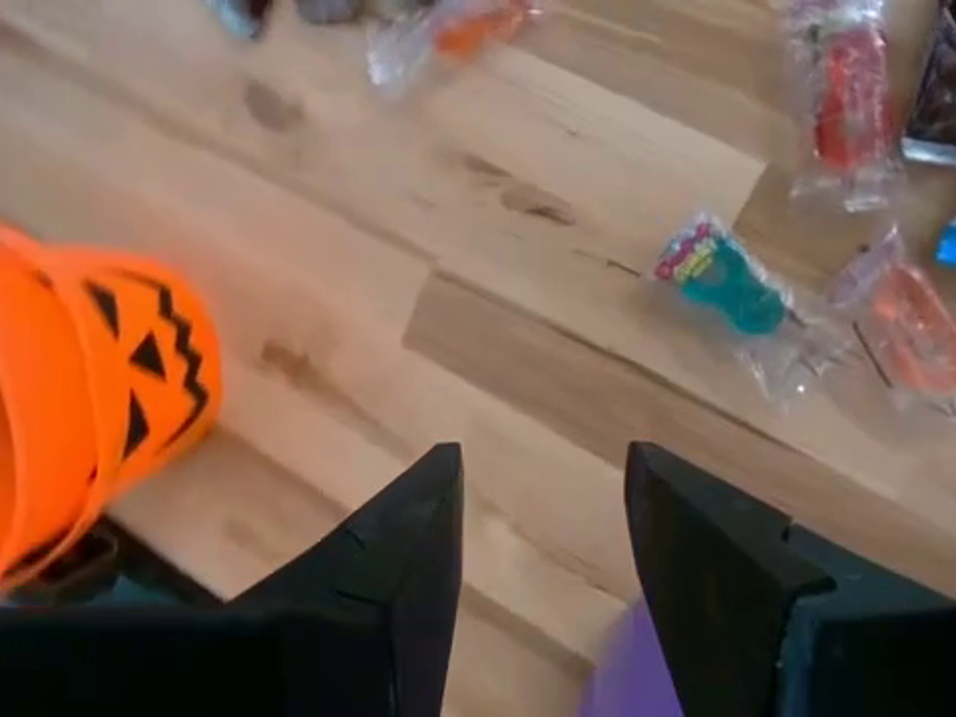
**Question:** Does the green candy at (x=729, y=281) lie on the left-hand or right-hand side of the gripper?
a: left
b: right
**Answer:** b

